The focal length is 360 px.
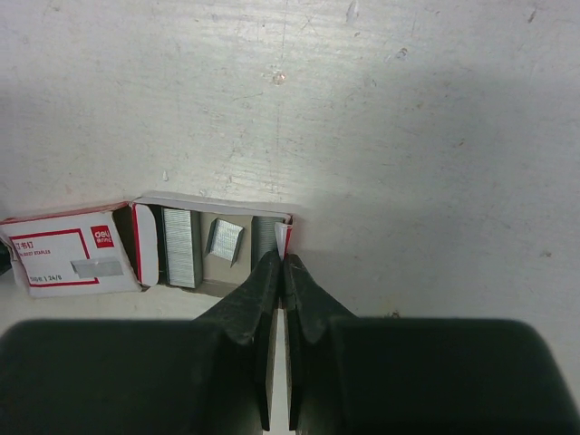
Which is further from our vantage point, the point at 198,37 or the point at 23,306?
the point at 23,306

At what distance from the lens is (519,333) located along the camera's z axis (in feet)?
0.108

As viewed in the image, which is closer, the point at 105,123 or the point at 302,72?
the point at 302,72

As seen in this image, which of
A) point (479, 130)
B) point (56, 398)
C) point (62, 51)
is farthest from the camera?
point (62, 51)

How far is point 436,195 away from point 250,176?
7.0cm

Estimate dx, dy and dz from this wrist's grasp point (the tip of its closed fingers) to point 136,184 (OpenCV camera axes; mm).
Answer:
(-62, -32, 4)

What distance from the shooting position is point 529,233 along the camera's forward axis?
0.127 metres

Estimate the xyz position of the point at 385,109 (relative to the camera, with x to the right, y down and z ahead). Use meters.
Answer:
(0.034, -0.037, 0.124)

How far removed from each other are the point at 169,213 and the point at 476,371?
0.135 m

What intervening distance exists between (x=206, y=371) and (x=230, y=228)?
0.115 m

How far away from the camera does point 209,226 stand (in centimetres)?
15.1

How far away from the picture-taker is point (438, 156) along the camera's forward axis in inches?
4.93

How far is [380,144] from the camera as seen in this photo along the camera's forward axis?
0.128 metres

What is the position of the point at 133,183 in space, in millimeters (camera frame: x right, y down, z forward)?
(-67, -14, 153)

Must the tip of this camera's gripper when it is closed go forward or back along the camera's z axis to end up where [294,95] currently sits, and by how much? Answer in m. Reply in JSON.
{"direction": "back", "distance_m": 0.021}

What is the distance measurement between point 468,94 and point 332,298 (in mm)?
82

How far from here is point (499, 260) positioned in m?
0.133

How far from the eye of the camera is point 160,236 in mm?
151

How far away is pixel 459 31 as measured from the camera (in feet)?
0.368

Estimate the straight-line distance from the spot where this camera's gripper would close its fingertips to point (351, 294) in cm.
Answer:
3.3

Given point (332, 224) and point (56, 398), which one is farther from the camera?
point (332, 224)

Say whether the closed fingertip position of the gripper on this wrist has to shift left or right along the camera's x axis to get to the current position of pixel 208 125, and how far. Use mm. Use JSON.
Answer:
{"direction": "left", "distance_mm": 28}

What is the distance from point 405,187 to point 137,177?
0.110m

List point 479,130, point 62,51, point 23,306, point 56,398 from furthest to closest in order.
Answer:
point 23,306
point 62,51
point 479,130
point 56,398

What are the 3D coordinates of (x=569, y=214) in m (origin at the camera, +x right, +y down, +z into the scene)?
(0.098, -0.001, 0.123)

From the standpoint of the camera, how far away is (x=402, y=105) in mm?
122

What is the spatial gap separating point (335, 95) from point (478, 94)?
0.047 meters
